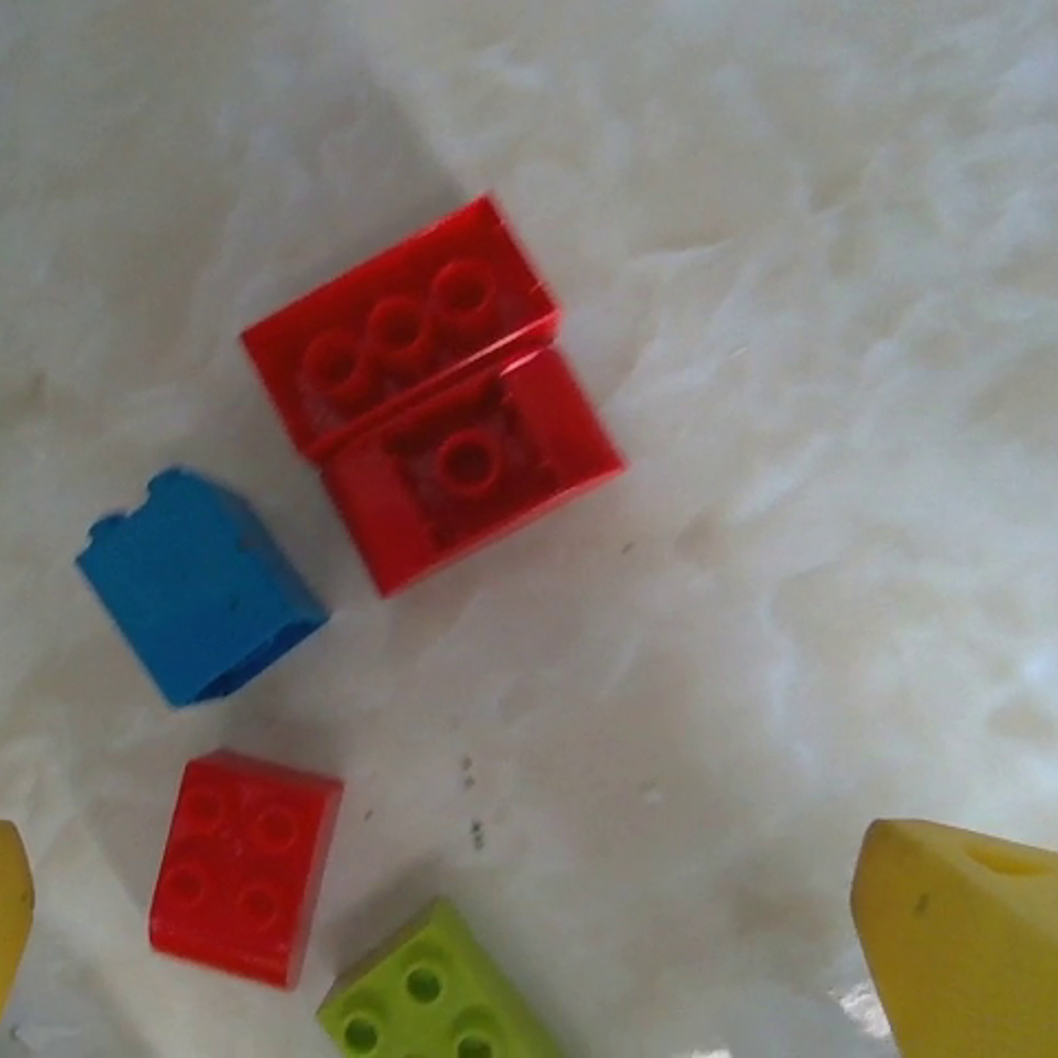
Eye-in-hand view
[request] If the blue lego @ x=206, y=596 must end up exactly halfway across the photo, which way does it travel, left or right?
[reply] right
[request] If this photo were flipped vertically, which side of the blue lego @ x=206, y=596 would the yellow-green lego @ x=426, y=997 appear on, left or right?
[reply] right
[request] If the red lego @ x=254, y=821 is the target, which direction of camera turn would correct the aim, right or left?
[reply] left
[request] To shift a zoomed-in viewing window from the red lego @ x=254, y=821 over to the yellow-green lego @ x=426, y=997, would the window move left or right?
[reply] right
